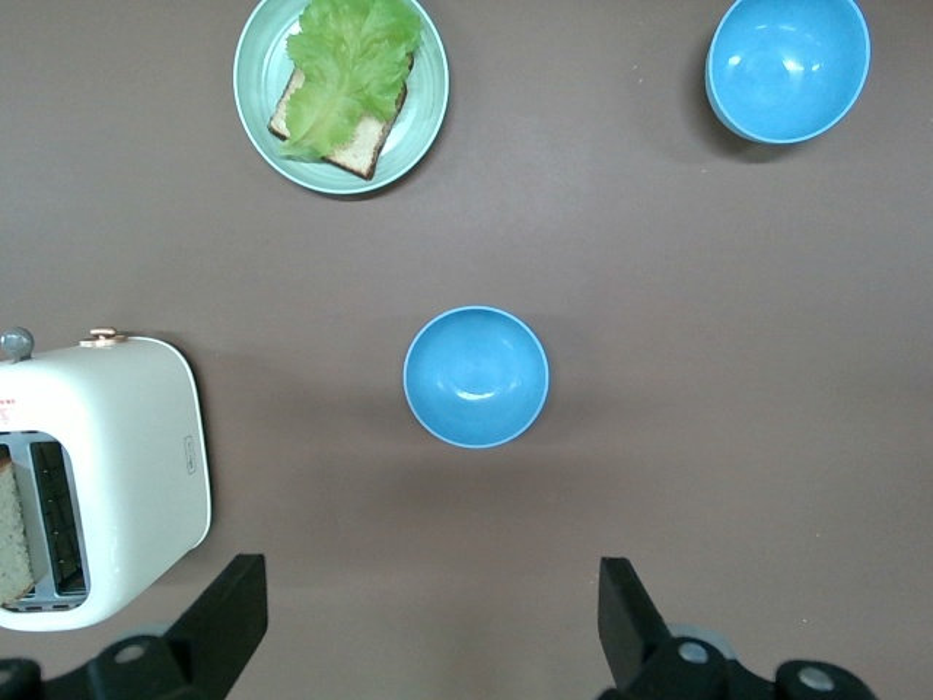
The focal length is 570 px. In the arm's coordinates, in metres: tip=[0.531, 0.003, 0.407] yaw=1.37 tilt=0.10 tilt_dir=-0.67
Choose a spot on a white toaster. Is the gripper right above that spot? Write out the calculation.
White toaster: at (92, 483)
Going straight down, the gripper lands at: (478, 348)
Error right in the picture ≈ -0.291 m
Error up in the picture ≈ -0.074 m
Picture right, in the arm's axes = (cos(yaw), sin(yaw)) = (cos(1.37), sin(1.37)) = (0.199, 0.980)
Picture up, in the arm's axes = (-sin(yaw), cos(yaw)) = (-0.980, 0.199)
Move = error right × picture right + error up × picture up = -0.291 × (0.199, 0.980) + (-0.074) × (-0.980, 0.199) = (0.015, -0.300) m
Goal = tip + move = (0.531, 0.003) + (0.015, -0.300) = (0.546, -0.297) m
Length of the move = √(0.015² + (-0.300)²) = 0.300 m
Lined up (within 0.02 m)? 0.300 ≥ 0.02, so no
